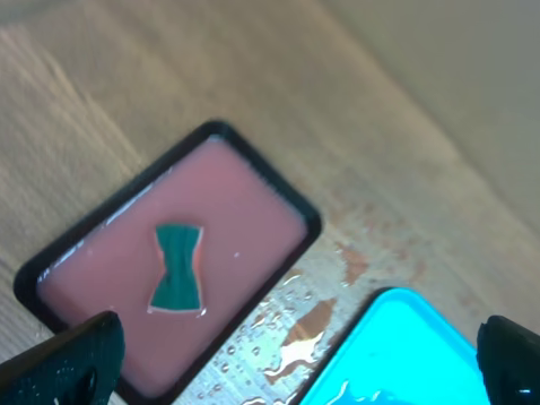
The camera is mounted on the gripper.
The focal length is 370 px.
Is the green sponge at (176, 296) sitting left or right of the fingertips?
left
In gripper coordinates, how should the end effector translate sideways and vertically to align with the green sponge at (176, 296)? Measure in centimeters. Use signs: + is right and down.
-13.3, 19.0
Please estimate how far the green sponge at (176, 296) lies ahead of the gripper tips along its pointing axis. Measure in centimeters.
23.5
